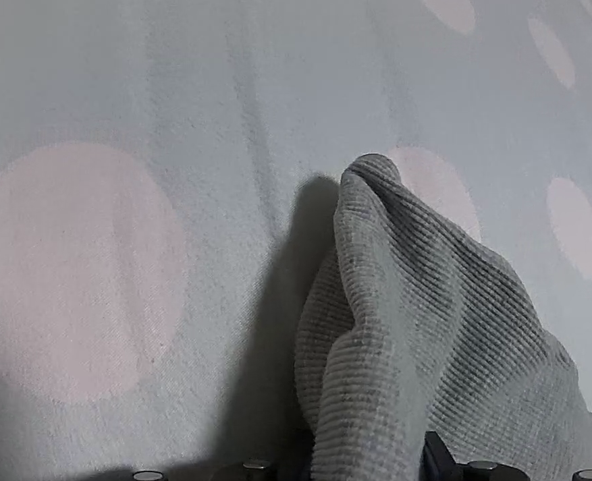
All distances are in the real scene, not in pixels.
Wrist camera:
<question>Measure the straight-line distance from the spot at (x=488, y=411) to the spot at (x=487, y=380). Reply in plain English.</question>
<answer>Roughly 0.011 meters.</answer>
<question>How far away from the viewer does the spot at (x=71, y=467) sit? Reply in plain English.</question>
<answer>Its depth is about 0.109 meters.</answer>
<question>For the spot at (x=487, y=380) and the spot at (x=335, y=195), whose distance to the camera is larger? Reply in plain English.</question>
<answer>the spot at (x=335, y=195)</answer>
<question>Pick the farther one: the spot at (x=260, y=81) or the spot at (x=414, y=266). Reply in plain English.</question>
<answer>The spot at (x=260, y=81) is the more distant one.</answer>
<question>In this picture, how far from the camera is the spot at (x=488, y=411)? Reply in plain English.</question>
<answer>Somewhere near 0.150 meters.</answer>
<question>What distance separates the spot at (x=171, y=40) from the camera? Reply in plain English.</question>
<answer>The depth is 0.172 meters.</answer>
